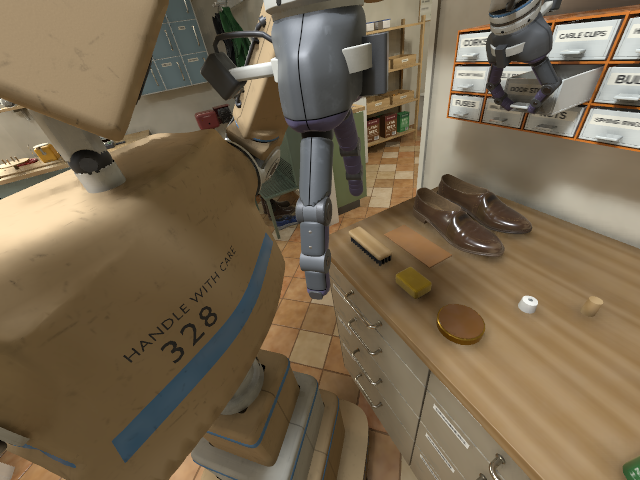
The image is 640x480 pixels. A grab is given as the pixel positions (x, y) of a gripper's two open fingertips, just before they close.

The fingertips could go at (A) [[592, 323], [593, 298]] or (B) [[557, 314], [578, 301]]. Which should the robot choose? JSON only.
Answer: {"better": "A", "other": "slips"}

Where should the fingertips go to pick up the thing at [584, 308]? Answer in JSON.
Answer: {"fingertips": [[575, 303], [603, 316]]}

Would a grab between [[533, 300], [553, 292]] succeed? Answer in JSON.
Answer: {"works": false, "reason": "misses"}

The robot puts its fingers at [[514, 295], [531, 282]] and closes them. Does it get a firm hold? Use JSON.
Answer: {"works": false, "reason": "misses"}

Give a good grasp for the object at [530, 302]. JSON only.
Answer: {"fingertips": [[513, 300], [542, 312]]}

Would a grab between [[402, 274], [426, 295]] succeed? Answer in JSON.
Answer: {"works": true}

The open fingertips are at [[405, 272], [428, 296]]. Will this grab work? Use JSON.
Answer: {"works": true}

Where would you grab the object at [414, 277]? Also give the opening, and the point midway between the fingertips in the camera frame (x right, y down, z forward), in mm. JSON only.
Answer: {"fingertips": [[405, 300], [434, 284]], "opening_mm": 85, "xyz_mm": [230, 119, 612]}

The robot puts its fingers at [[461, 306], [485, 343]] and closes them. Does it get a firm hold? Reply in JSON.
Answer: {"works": true}

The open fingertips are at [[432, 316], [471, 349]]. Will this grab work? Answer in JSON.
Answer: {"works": true}

